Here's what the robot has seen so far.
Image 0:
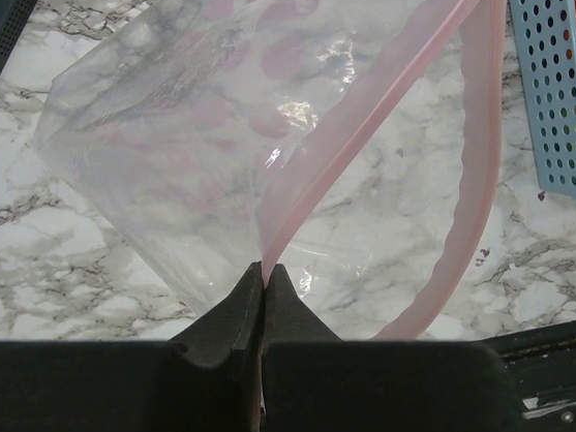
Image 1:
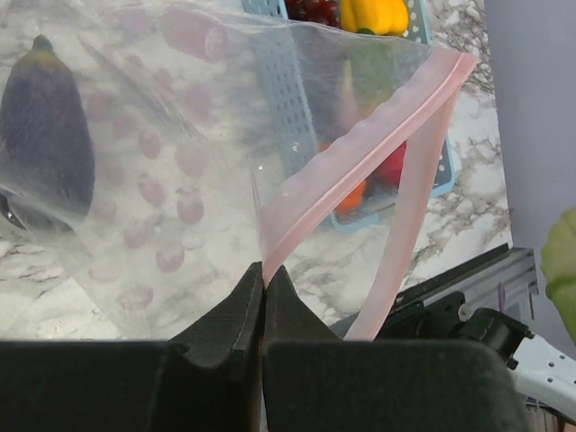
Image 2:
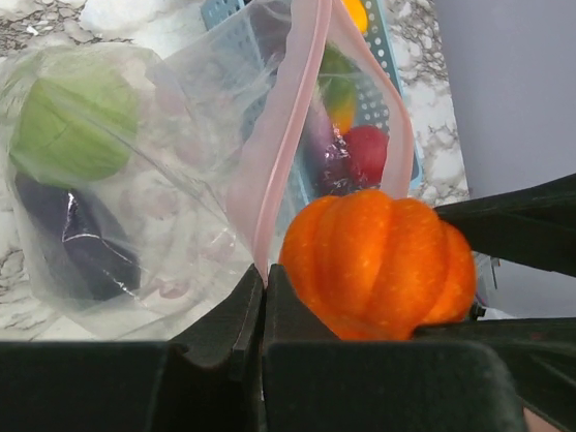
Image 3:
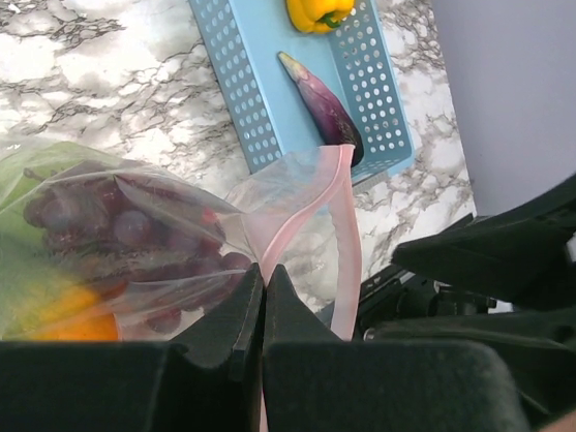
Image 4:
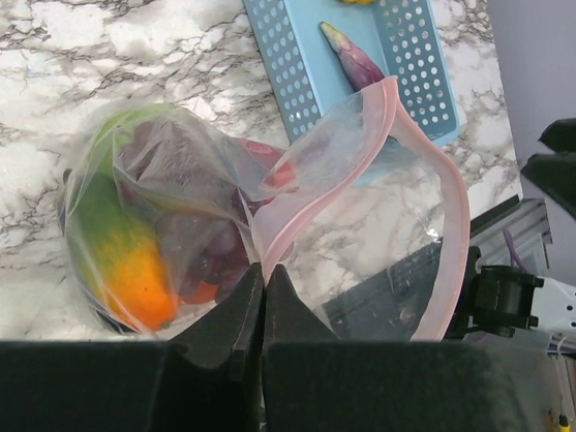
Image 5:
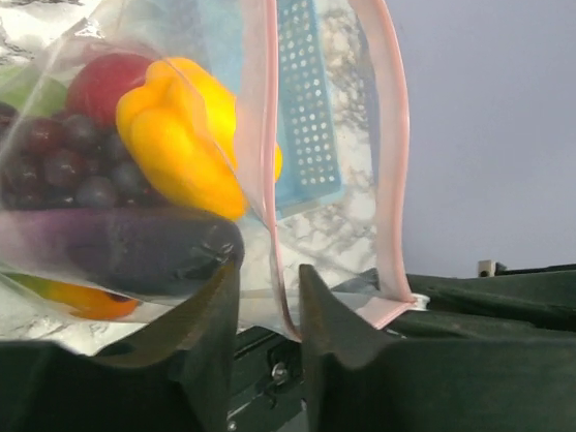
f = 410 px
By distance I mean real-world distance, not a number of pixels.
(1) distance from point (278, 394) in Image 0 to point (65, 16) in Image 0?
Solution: My estimate is 0.435 meters.
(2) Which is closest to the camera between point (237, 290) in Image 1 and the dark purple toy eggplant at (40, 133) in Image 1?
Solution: Should be point (237, 290) in Image 1.
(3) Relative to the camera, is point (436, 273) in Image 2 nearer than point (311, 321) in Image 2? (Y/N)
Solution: N
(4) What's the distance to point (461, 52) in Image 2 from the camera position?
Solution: The camera is 0.738 meters from point (461, 52) in Image 2.
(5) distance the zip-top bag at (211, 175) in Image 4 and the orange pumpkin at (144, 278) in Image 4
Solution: It comes to 0.077 meters.
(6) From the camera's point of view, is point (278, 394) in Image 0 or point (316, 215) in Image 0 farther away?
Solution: Point (316, 215) in Image 0 is the farther one.
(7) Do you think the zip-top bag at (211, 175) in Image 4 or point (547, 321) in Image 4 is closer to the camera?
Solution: The zip-top bag at (211, 175) in Image 4 is closest.
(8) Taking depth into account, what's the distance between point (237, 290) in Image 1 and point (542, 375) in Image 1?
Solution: Roughly 0.482 meters.
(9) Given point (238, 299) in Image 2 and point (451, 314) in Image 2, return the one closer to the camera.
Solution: Closer: point (238, 299) in Image 2
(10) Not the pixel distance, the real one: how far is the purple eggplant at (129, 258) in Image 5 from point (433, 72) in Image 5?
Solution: Roughly 0.741 meters in a straight line.
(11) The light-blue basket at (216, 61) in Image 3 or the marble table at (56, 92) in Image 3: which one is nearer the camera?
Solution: Looks like the marble table.
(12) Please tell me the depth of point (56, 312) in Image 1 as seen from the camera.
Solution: 0.367 meters.
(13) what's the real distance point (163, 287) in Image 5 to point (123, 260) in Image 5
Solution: Around 0.021 meters.
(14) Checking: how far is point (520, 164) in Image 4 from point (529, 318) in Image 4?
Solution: ~0.388 meters
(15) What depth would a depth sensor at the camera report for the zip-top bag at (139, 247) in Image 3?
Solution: It's about 0.275 meters away.
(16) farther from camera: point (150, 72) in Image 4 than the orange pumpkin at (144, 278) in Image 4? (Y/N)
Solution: Y
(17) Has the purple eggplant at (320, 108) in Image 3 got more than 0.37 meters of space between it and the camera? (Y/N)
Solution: Y
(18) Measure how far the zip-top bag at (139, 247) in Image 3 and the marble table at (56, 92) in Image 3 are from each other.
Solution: About 0.195 meters apart.
